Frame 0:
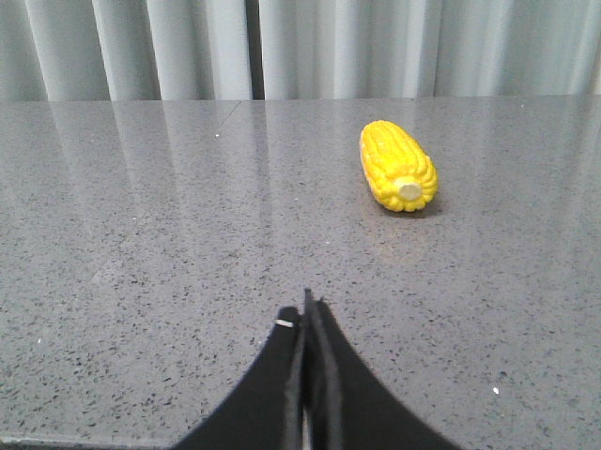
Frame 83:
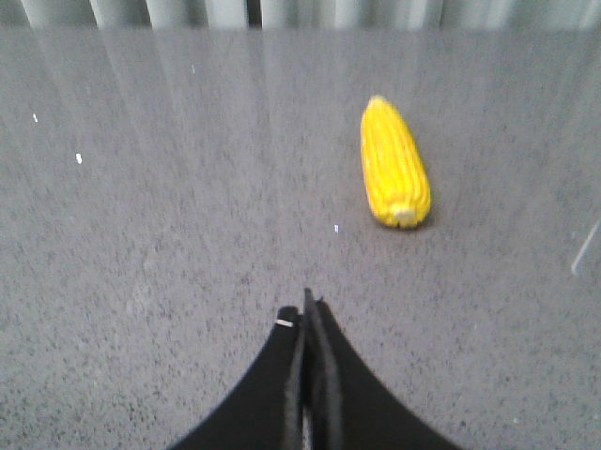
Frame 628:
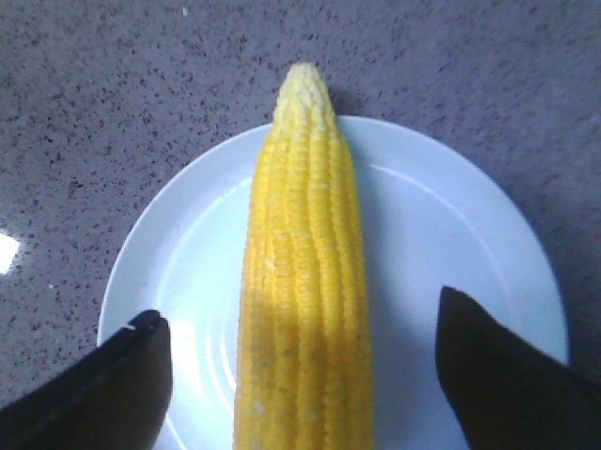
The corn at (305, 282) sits 4.3 cm from the gripper's fingertips.
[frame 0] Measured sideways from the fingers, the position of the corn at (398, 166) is 7.0 cm to the right.
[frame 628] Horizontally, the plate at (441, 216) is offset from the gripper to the right.
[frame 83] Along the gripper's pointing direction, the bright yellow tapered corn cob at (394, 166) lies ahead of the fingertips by 28.0 cm.
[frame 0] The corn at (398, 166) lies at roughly 34.5 cm from the camera.
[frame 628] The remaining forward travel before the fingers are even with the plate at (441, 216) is 8.6 cm.
